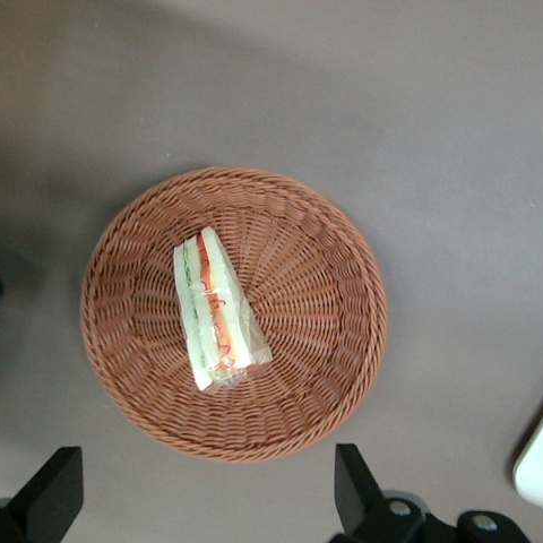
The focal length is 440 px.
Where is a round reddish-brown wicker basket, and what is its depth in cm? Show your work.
Pixel: (304, 263)
Opposite edges: (82, 314), (386, 314)
Span in pixels = 386 - 82 = 304 px
Physical span ≈ 28.9 cm
Distance = focal length × physical span / span in pixels = 440 × 28.9 / 304 = 41.8 cm
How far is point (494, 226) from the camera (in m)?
0.45
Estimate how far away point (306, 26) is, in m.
0.41
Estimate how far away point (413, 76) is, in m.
0.42
